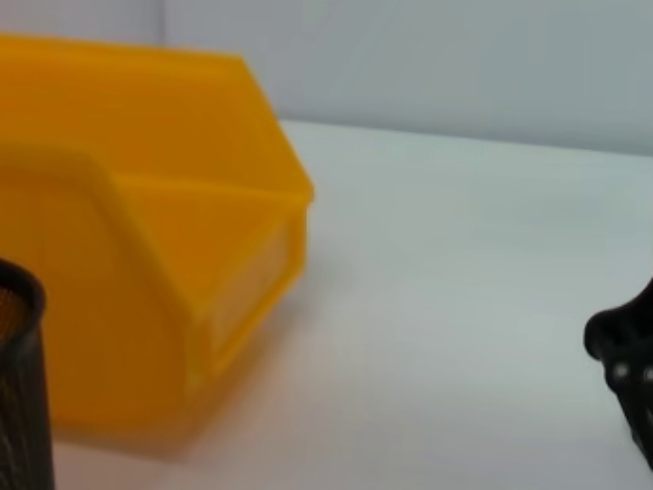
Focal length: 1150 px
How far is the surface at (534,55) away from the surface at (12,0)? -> Close to 33.9cm.
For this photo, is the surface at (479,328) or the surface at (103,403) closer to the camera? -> The surface at (103,403) is nearer.
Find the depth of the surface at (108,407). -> 43.9cm or so.
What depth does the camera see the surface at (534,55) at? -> Depth: 78.0cm.
